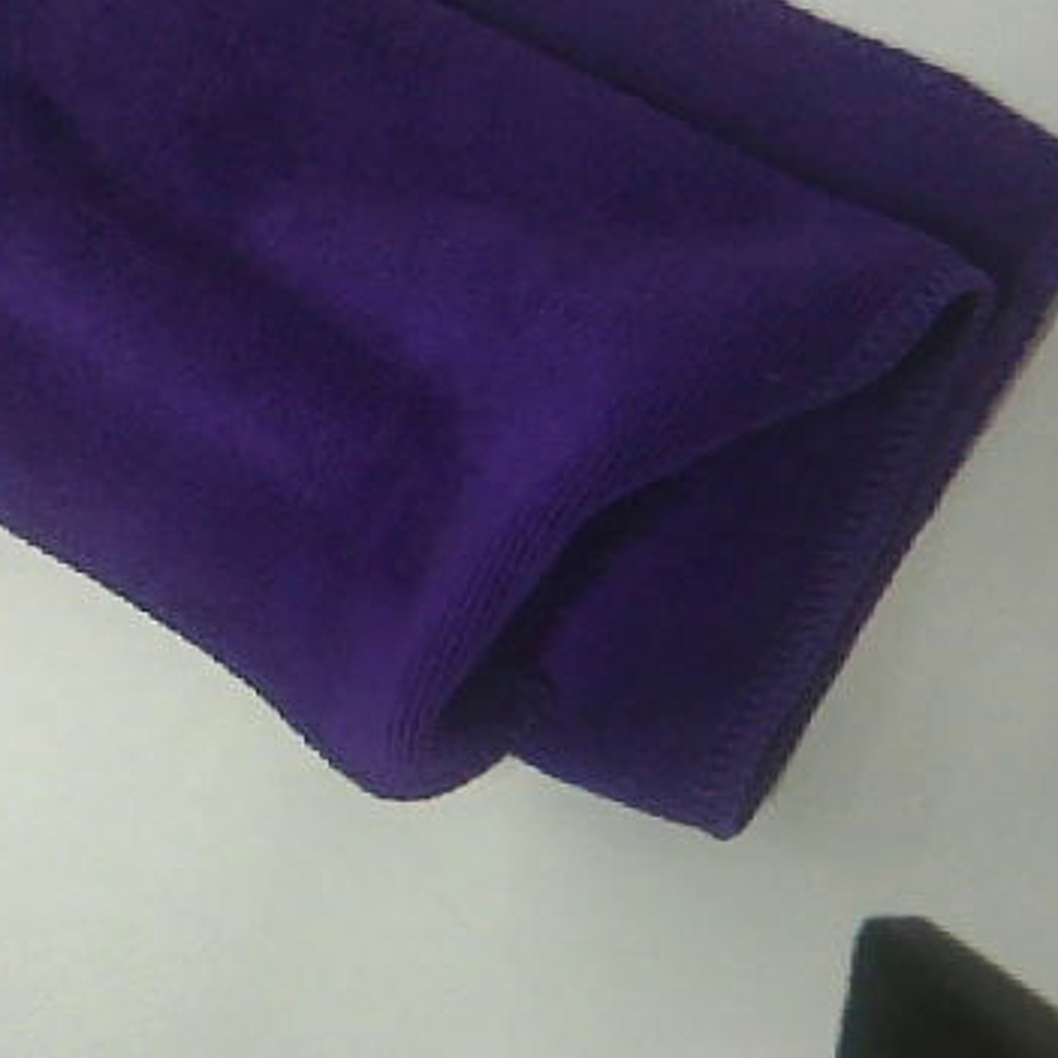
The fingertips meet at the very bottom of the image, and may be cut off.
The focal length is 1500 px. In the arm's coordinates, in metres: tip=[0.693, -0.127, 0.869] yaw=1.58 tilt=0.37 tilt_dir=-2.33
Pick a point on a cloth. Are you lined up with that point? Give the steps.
Cloth: at (504, 354)
Spot straight below the gripper: (578, 771)
Error right in the image ≈ -0.010 m
Error up in the image ≈ 0.063 m
Image right, in the arm's axes = (cos(yaw), sin(yaw)) = (cos(1.58), sin(1.58)) = (-0.009, 1.000)
Image up, in the arm's axes = (-sin(yaw), cos(yaw)) = (-1.000, -0.009)
Move = error right × image right + error up × image up = -0.010 × (-0.009, 1.000) + 0.063 × (-1.000, -0.009) = (-0.063, -0.011) m
Target = tip + move = (0.693, -0.127) + (-0.063, -0.011) = (0.630, -0.138) m
Length of the move = √((-0.063)² + (-0.011)²) = 0.064 m
Lined up (within 0.02 m)? 0.064 ≥ 0.02, so no
